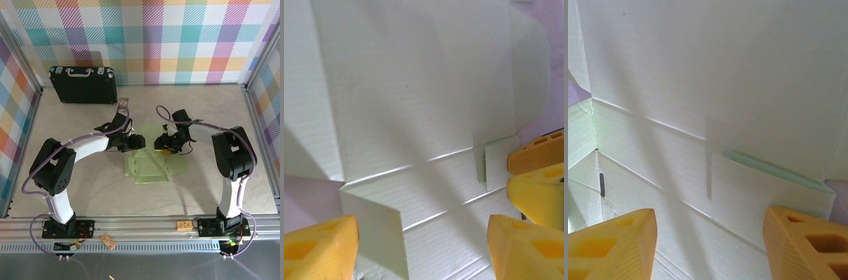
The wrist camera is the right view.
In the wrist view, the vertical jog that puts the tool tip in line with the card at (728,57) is 2 inches up.
